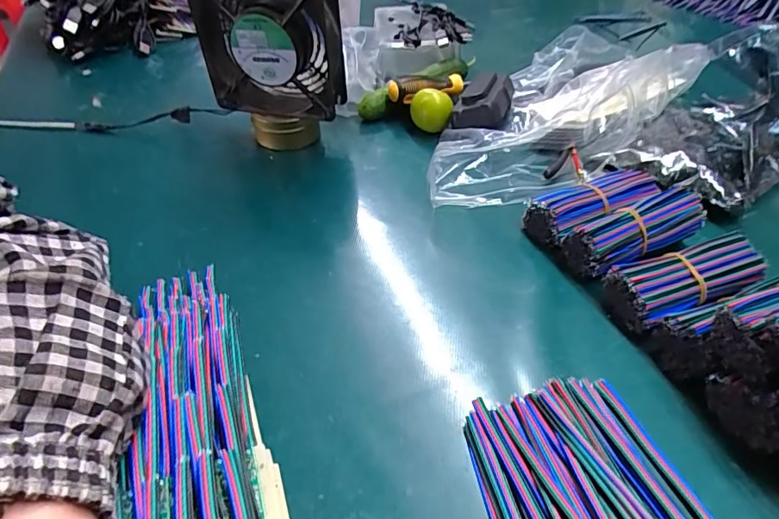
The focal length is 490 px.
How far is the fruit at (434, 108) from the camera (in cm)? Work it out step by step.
Opposite edges: (431, 88), (431, 133)
Real size: about 4.6 cm
Apparent size = 133 - 88 = 45 px
Depth = focal length * real size / apparent size = 490 * 4.6 / 45 = 50.1 cm
